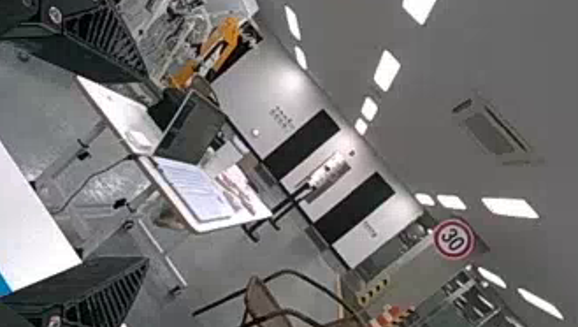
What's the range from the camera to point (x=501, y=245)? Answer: 6.540 metres
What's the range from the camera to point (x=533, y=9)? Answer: 2.435 metres
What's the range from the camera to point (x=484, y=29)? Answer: 2.982 metres
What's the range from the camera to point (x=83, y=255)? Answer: 1.132 metres
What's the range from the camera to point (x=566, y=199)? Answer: 3.719 metres
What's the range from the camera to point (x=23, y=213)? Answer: 0.426 metres
